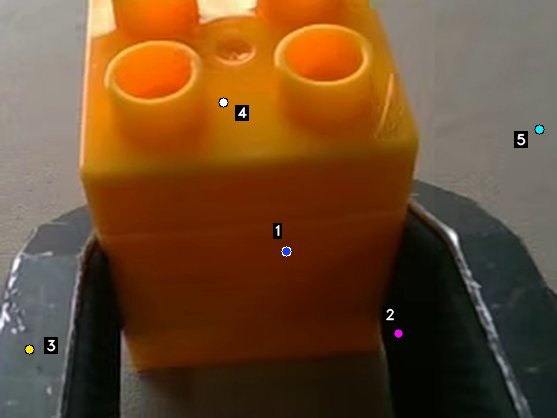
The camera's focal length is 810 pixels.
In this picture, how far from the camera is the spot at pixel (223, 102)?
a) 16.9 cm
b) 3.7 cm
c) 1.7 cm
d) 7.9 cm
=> d
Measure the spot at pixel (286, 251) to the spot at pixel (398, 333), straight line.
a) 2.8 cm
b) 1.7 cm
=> b
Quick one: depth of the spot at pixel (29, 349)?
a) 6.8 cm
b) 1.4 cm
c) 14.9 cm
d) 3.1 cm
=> a
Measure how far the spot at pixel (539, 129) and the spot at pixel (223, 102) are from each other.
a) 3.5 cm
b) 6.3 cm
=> b
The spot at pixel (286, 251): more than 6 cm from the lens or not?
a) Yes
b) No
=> a
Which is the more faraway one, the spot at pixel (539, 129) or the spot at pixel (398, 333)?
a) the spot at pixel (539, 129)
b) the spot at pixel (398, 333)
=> a
